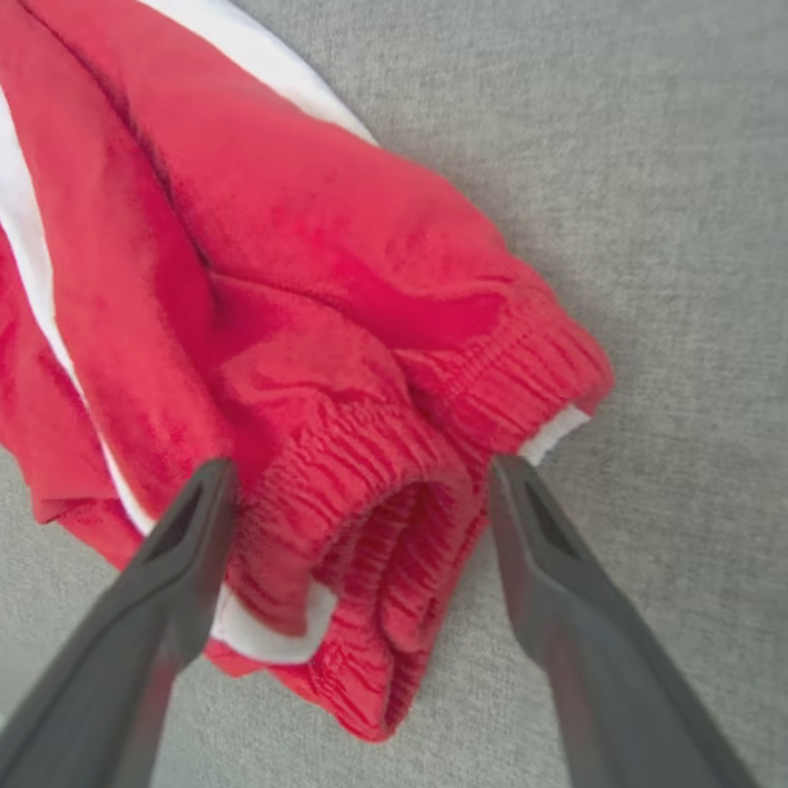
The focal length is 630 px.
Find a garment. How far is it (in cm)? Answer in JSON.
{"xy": [288, 320], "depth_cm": 13.9}
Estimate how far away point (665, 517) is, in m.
0.117
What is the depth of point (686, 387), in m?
0.115
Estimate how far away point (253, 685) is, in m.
0.171
